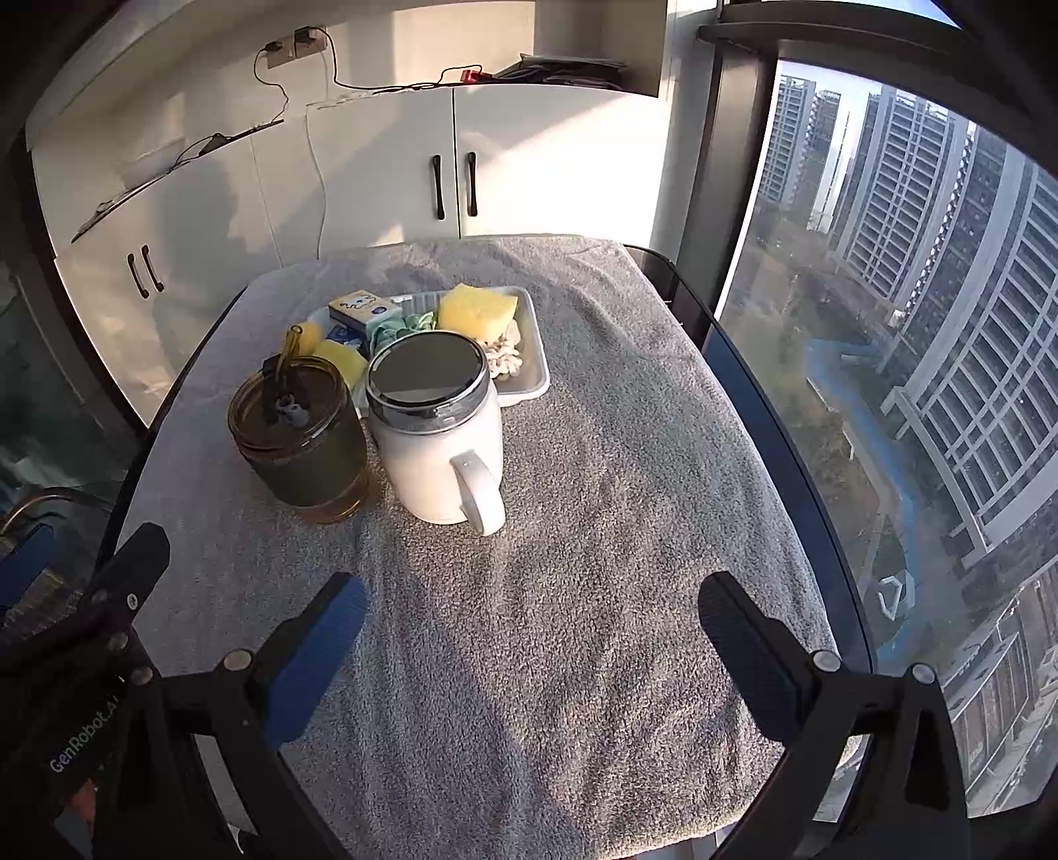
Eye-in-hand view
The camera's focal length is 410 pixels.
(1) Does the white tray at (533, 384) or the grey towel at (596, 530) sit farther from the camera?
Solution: white tray
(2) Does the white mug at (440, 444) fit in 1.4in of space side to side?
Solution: No
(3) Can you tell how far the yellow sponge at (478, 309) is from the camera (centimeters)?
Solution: 37.1
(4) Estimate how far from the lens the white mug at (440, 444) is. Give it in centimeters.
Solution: 23.0
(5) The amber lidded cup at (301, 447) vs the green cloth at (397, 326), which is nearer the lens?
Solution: amber lidded cup
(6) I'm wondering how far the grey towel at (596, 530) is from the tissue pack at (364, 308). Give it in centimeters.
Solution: 32.5
